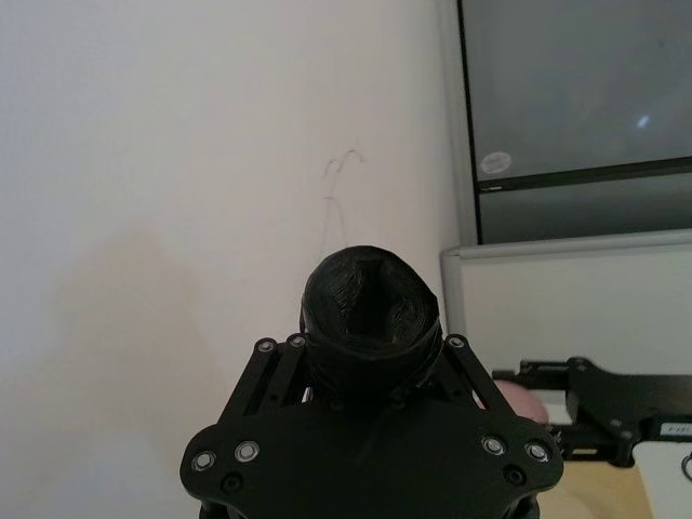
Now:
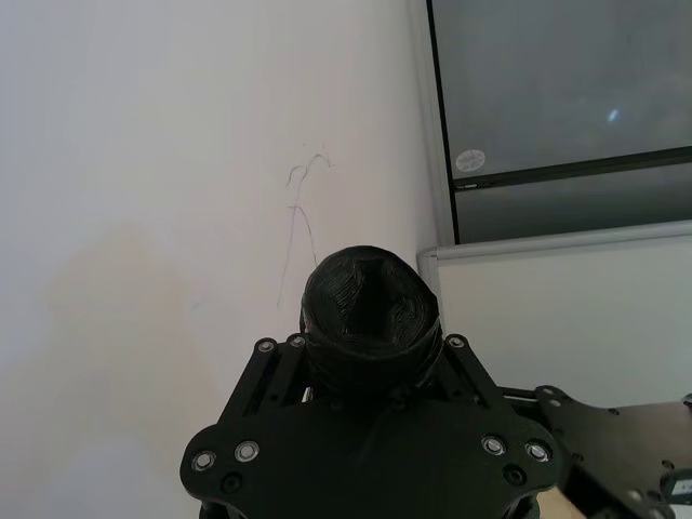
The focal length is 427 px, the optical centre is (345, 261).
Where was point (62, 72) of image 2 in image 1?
[150, 69]
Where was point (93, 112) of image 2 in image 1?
[171, 104]
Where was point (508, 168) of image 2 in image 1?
[533, 171]
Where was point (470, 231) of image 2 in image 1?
[493, 232]
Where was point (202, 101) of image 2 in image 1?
[256, 96]
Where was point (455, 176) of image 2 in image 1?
[480, 178]
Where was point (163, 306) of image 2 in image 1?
[219, 278]
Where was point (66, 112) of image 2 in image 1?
[152, 103]
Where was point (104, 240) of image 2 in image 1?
[175, 215]
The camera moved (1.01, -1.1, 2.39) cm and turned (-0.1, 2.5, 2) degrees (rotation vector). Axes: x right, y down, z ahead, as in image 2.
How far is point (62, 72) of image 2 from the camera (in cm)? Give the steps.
Same point in image 1: (150, 69)
Lens distortion: small
With the camera's turn undone = (150, 69) rotated by (0.1, -2.5, -2) degrees = (120, 71)
Parallax in x = 120 - 62 = 58 px
Pixels from centre = 120 - 345 = -225 px
Depth = (focal length · move right - pixels from centre · move ahead) / parallax = (427 · 1.01 - (-225) · 2.39) / 58 = (431.27 - (-537.75)) / 58 = 969.02 / 58 = 16.7 cm
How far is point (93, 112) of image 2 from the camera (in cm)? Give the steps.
Same point in image 1: (171, 104)
Lens distortion: small
With the camera's turn undone = (171, 104) rotated by (0.1, -2.5, -2) degrees = (143, 107)
Parallax in x = 143 - 93 = 50 px
Pixels from centre = 143 - 345 = -202 px
Depth = (focal length · move right - pixels from centre · move ahead) / parallax = (427 · 1.01 - (-202) · 2.39) / 50 = (431.27 - (-482.78)) / 50 = 914.05 / 50 = 18.3 cm
